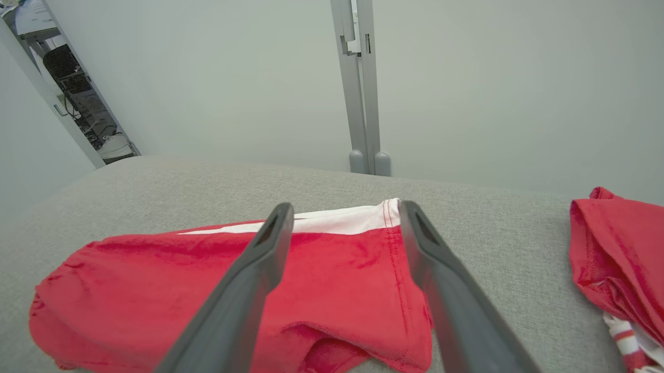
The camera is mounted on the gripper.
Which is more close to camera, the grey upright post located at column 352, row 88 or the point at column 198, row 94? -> the grey upright post located at column 352, row 88
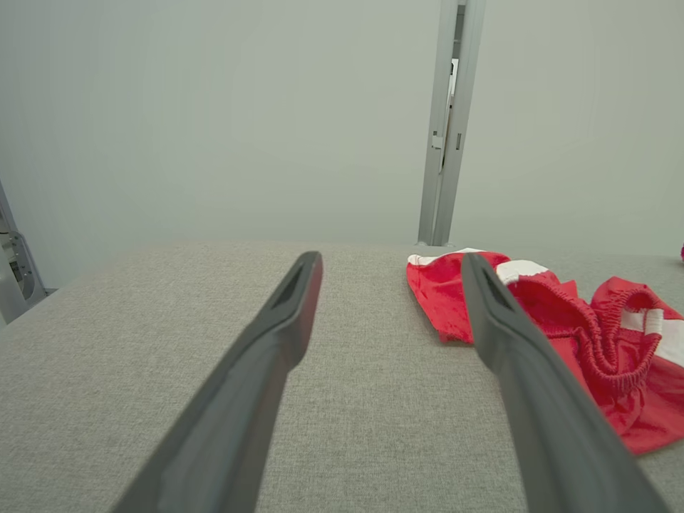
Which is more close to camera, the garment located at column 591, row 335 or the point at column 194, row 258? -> the garment located at column 591, row 335
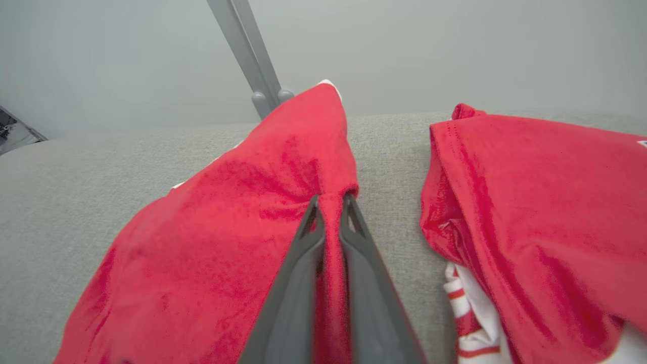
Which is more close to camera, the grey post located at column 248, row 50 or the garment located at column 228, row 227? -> the garment
